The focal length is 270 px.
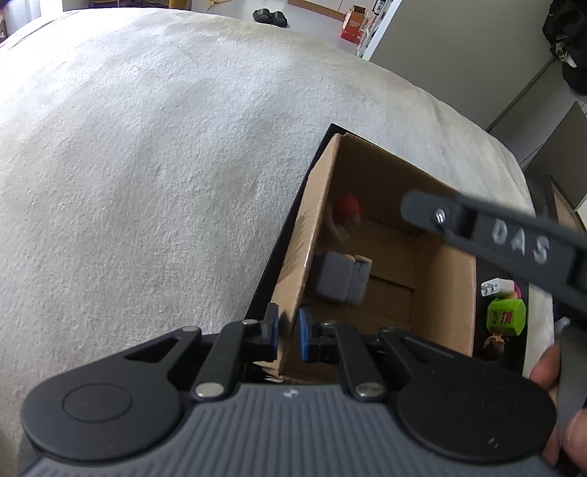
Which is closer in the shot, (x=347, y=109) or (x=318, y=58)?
(x=347, y=109)

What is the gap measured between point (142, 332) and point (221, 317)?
0.071 m

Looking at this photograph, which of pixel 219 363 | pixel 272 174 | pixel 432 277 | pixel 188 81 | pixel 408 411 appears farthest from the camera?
pixel 188 81

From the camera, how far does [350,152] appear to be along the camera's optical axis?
0.222 m

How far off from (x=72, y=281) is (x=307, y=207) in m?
0.227

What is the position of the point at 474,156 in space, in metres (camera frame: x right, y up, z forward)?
(0.413, 0.196, 0.482)

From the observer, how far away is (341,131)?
310mm

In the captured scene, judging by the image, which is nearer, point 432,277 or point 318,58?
point 432,277

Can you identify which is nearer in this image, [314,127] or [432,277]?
[432,277]

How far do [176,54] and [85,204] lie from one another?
0.334 m

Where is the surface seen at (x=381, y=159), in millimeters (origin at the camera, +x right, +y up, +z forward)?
(80, 74, 219)

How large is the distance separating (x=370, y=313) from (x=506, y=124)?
5.625 ft

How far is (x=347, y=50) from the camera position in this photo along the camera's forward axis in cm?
149.8

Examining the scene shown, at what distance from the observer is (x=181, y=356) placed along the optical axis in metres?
0.076

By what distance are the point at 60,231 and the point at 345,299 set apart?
286 millimetres

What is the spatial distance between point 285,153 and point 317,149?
4.2 centimetres

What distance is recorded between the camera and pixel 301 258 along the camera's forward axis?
6.43 inches

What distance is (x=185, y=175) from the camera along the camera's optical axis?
26.6 centimetres

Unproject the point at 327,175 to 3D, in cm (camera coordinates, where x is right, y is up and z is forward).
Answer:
(2.6, 4.8, 18.3)

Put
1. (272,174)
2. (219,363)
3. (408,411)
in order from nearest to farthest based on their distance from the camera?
(408,411), (219,363), (272,174)

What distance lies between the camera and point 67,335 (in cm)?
17.5

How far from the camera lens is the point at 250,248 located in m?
0.253

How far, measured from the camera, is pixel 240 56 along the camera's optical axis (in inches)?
16.19
